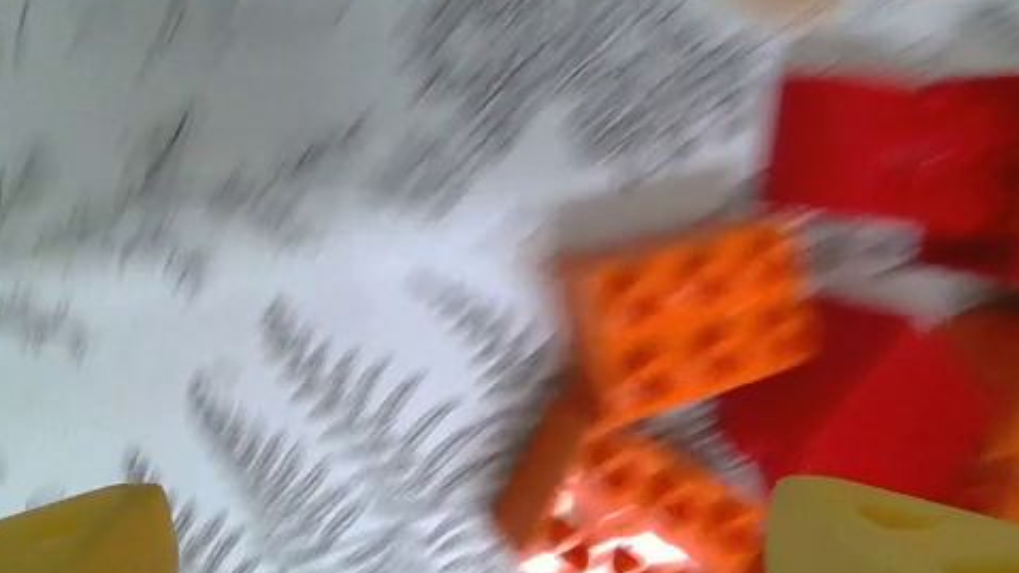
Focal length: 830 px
Operator: Is it true or false that the studded orange brick @ column 696, row 318 lies on the side of the red block @ column 885, row 410 opposite the left?
Robot: False
Operator: If this photo were rotated 90 degrees counterclockwise, would the studded orange brick @ column 696, row 318 end up nearer the bottom or top?
Robot: Top
Operator: To tow the red block @ column 885, row 410 closer to the centre of the photo, which side of it should the rope be tied to, right or left?
Robot: Left
